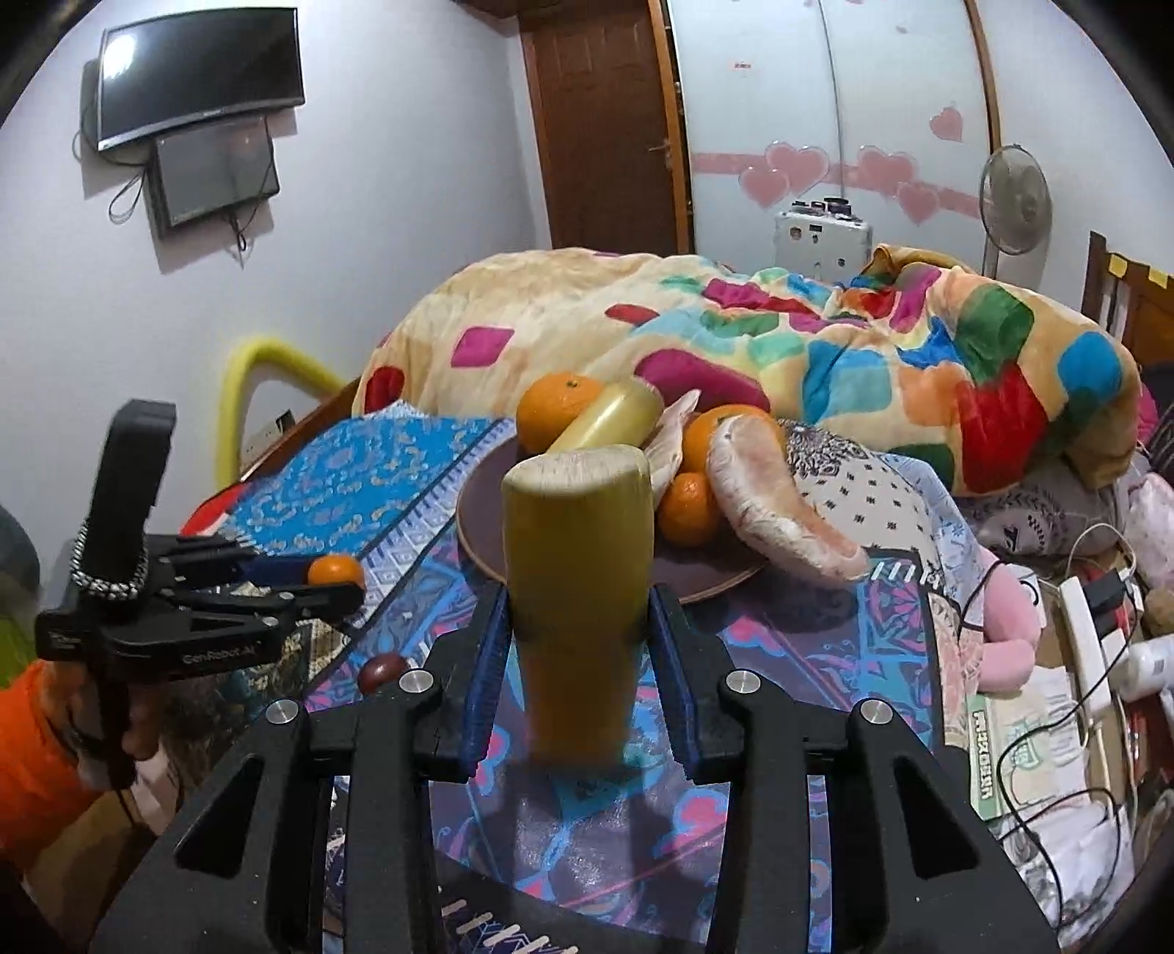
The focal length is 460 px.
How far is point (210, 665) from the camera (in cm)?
12.3
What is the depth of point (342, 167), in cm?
116.6
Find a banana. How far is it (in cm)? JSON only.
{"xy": [577, 511], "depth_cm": 9.4}
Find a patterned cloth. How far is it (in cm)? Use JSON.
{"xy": [919, 365], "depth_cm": 45.4}
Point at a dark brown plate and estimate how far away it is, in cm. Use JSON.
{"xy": [695, 574], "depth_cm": 20.7}
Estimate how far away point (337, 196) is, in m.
1.198
